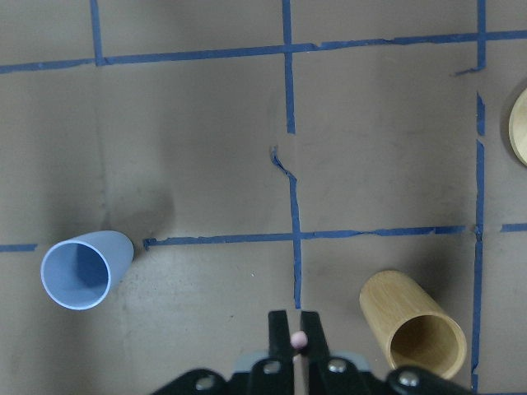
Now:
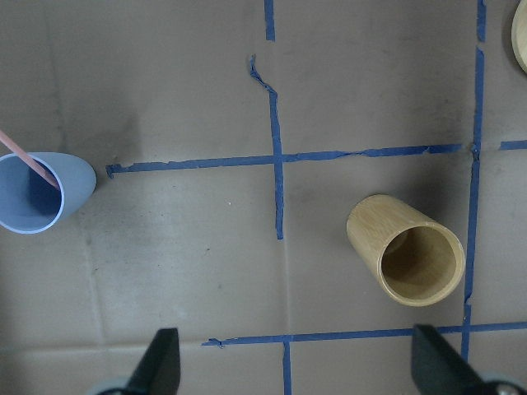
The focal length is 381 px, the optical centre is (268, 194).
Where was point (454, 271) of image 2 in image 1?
[458, 355]
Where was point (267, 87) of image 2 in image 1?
[287, 173]
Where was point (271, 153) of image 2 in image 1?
[290, 231]
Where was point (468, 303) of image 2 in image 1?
[474, 372]
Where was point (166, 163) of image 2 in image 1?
[197, 238]
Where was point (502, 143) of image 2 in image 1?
[503, 226]
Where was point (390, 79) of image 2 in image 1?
[399, 168]
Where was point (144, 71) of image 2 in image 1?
[180, 159]
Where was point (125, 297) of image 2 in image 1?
[155, 358]
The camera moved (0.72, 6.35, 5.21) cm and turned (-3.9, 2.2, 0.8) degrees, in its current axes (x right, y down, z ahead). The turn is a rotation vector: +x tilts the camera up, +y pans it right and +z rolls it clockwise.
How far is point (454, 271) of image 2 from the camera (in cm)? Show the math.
In image 1: (458, 355)
Lens distortion: small
With the camera's turn undone = (458, 355) rotated by (3.9, -2.2, -0.8) degrees = (438, 320)
Parallax in y = 320 - 271 = 49 px
Pixels from centre = 320 - 194 = 126 px
Depth = (focal length * move down - pixels from centre * move ahead) / parallax = (381 * 6.35 - 126 * 5.21) / 49 = (2419.35 - 656.46) / 49 = 1762.89 / 49 = 36.0 cm
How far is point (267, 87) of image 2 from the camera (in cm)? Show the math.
In image 1: (287, 173)
Lens distortion: small
With the camera's turn undone = (287, 173) rotated by (3.9, -2.2, -0.8) degrees = (272, 147)
Parallax in y = 147 - 87 = 60 px
Pixels from centre = 147 - 194 = -47 px
Depth = (focal length * move down - pixels from centre * move ahead) / parallax = (381 * 6.35 - (-47) * 5.21) / 60 = (2419.35 - (-244.87)) / 60 = 2664.22 / 60 = 44.4 cm
